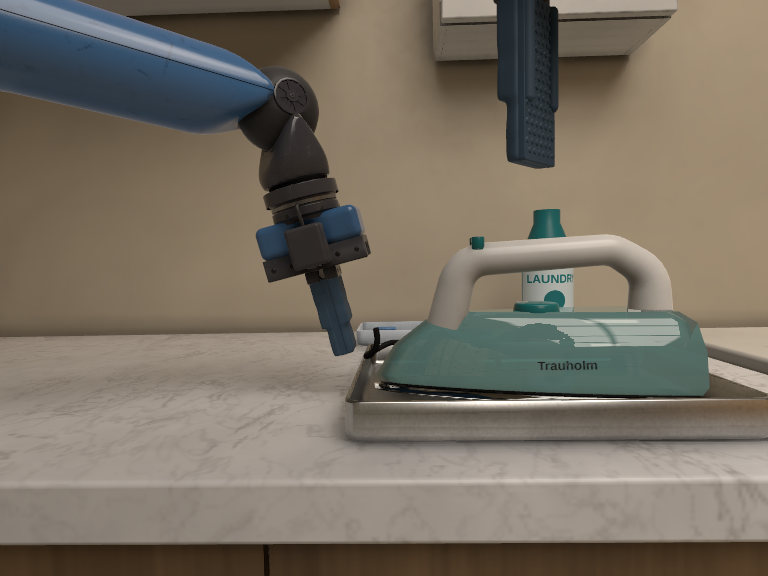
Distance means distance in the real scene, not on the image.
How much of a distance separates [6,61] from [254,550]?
0.363 m

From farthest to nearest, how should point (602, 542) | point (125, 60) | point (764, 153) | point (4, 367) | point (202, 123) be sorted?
point (764, 153) > point (4, 367) > point (202, 123) > point (125, 60) > point (602, 542)

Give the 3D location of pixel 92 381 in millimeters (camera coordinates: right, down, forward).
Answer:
(-331, 106, 540)

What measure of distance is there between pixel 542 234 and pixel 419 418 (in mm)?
475

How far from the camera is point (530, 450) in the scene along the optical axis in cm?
31.8

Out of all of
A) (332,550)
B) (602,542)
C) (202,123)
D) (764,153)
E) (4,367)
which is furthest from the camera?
(764,153)

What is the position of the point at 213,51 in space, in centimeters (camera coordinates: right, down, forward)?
(-13.6, -18.9, 38.0)

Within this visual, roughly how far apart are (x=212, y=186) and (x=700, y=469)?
86.1cm

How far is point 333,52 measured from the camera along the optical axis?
886mm

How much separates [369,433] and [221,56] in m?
0.315

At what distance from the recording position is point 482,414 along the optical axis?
0.331 meters

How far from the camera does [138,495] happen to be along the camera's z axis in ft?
0.927

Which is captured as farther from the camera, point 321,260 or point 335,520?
point 321,260

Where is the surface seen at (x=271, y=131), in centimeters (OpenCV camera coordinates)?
(-9.8, -13.6, 41.3)

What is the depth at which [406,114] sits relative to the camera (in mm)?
888

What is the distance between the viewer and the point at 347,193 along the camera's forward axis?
0.899 meters

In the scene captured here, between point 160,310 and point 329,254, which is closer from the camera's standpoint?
point 329,254

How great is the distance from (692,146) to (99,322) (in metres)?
1.169

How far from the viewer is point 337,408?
16.52 inches

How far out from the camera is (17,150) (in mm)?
911

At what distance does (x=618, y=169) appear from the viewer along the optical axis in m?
0.883

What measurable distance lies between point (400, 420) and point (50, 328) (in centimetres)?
88.8
